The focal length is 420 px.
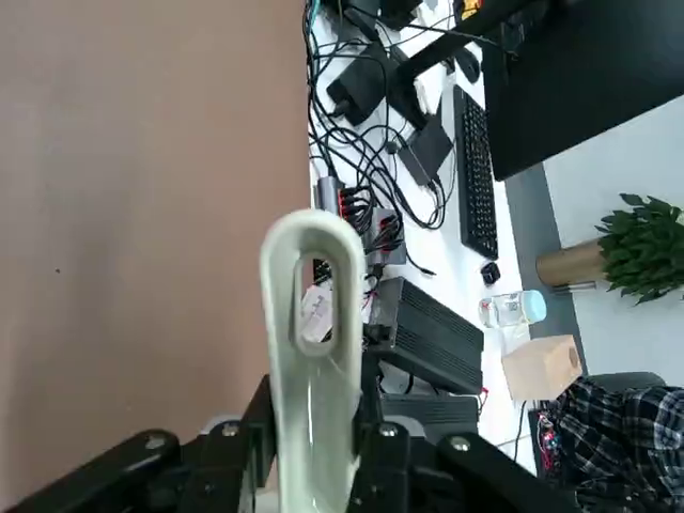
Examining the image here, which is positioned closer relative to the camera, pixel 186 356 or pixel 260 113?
pixel 186 356

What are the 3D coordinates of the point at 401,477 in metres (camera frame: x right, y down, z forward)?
(0.012, 0.043, 0.083)

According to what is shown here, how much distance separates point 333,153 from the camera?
2.166 ft

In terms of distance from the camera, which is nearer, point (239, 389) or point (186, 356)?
point (186, 356)

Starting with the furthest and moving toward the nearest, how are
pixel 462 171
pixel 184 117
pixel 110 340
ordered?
1. pixel 462 171
2. pixel 184 117
3. pixel 110 340

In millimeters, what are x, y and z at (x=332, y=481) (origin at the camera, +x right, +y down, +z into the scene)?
(-4, 84, 157)

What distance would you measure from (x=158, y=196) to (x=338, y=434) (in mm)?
379

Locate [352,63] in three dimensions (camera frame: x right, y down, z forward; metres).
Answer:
(0.014, -0.342, 0.709)

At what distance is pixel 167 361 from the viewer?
41.3cm

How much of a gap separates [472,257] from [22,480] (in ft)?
2.62

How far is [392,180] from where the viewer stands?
74.9cm

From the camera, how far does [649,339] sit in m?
2.76

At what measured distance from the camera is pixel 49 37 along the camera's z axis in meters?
0.41

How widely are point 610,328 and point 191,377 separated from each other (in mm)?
3254

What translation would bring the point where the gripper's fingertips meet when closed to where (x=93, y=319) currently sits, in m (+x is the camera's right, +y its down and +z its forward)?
(-0.221, 0.001, 0.221)

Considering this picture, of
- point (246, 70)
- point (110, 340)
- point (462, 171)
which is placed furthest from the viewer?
point (462, 171)

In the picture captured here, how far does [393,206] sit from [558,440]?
2.202ft

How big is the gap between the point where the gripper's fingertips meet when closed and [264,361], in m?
0.35

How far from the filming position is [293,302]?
0.13 metres

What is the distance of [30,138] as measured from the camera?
1.228 feet

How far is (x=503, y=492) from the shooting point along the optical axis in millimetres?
85

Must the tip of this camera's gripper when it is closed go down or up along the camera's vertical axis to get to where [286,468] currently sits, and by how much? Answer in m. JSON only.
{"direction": "down", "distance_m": 0.024}

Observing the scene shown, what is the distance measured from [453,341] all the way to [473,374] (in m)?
0.07

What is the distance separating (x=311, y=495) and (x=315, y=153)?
0.54m

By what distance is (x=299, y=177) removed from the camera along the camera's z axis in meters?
0.59

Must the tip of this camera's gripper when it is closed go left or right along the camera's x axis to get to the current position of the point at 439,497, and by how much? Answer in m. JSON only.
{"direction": "right", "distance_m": 0.031}

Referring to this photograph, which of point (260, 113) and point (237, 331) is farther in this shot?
point (260, 113)
